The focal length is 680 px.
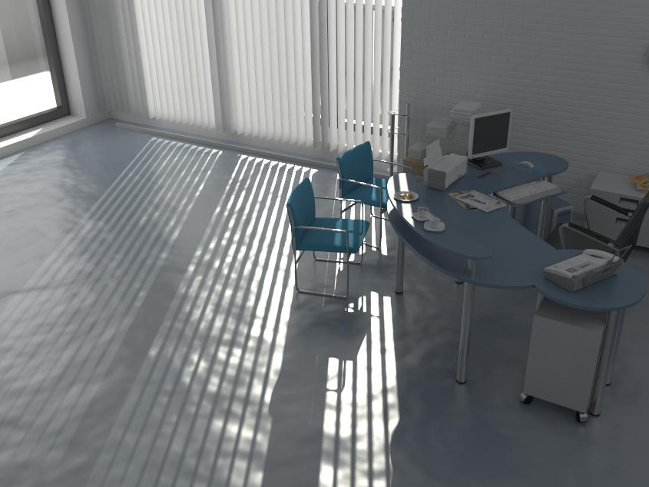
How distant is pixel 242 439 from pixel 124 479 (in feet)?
2.02

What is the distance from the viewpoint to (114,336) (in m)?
4.59

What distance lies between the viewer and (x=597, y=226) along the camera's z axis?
5.55 metres

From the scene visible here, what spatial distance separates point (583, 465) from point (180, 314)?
2.76 metres

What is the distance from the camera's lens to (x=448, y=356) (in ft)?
14.2

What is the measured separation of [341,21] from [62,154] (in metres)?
3.48

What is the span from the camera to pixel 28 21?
7.92 metres

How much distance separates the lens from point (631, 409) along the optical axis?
384 centimetres

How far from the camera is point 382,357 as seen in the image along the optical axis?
4.32m

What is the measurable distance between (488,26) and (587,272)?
2981mm

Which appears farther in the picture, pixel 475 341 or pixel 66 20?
pixel 66 20

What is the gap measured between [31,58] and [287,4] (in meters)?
3.35

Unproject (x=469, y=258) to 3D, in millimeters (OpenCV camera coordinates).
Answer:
(777, 80, 3622)

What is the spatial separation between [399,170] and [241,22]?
7.91 ft

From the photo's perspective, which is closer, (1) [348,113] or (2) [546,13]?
(2) [546,13]

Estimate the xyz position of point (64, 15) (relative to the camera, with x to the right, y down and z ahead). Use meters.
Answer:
(-3.04, -2.66, 8.01)

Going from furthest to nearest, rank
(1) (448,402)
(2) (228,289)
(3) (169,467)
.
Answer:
(2) (228,289)
(1) (448,402)
(3) (169,467)

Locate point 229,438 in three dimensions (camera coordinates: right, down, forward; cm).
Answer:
(-51, 105, 374)

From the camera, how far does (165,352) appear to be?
4.42 metres

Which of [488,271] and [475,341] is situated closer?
[488,271]

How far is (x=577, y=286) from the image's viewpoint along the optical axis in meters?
3.52

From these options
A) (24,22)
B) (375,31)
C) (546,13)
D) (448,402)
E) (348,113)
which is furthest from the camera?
(24,22)

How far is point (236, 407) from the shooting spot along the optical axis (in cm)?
395
